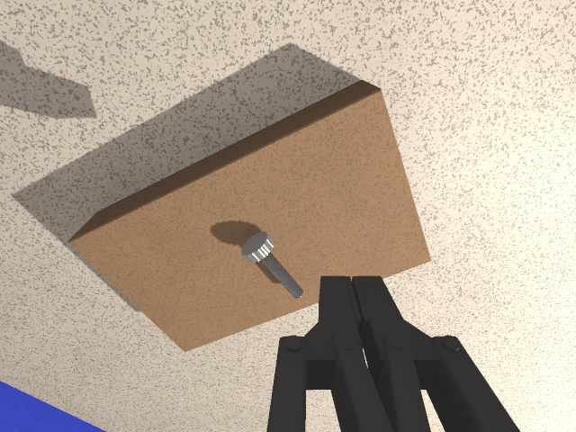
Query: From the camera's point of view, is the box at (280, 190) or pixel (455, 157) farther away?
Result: I think pixel (455, 157).
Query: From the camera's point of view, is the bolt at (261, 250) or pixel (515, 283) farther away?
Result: I think pixel (515, 283).
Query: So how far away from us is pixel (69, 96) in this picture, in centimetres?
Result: It's 18 cm away.
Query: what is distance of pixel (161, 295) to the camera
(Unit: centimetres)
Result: About 21 cm from the camera.
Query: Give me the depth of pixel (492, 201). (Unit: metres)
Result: 0.23 m or so.
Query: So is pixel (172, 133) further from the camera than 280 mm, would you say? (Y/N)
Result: N
